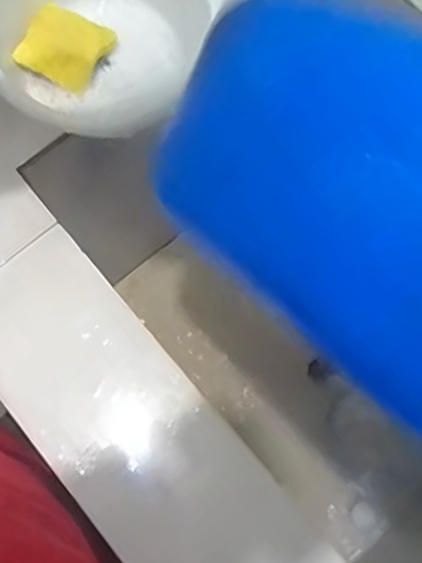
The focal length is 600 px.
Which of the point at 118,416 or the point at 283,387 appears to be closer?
the point at 118,416

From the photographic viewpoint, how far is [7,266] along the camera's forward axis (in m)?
0.513

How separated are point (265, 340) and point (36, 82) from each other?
515 millimetres

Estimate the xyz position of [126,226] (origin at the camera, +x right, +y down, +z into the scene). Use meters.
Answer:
(-0.093, -0.060, 0.657)

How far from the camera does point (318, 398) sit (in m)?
0.895

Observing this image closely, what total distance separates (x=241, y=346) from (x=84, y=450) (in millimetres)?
455

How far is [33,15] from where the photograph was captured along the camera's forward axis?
540 millimetres

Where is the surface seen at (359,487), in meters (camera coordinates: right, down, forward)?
(0.205, 0.287, 0.876)

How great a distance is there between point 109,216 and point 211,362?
0.357 metres

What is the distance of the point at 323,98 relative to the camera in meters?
0.382

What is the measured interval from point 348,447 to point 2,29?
2.286ft

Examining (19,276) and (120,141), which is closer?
(19,276)

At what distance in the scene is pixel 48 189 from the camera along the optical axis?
600 millimetres

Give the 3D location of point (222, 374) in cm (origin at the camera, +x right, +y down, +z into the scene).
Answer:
(1.5, 13.9, 91.8)

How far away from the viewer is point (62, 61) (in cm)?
52.6

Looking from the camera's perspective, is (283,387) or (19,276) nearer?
(19,276)

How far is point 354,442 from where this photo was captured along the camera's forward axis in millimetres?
881

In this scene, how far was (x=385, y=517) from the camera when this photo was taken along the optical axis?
86.3 cm

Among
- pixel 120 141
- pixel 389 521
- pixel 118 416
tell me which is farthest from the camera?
pixel 389 521

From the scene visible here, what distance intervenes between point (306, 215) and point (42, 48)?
0.286 m

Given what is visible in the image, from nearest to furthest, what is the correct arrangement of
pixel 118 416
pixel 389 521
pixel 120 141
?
pixel 118 416, pixel 120 141, pixel 389 521

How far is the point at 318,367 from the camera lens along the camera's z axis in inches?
35.24

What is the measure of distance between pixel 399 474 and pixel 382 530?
0.263ft
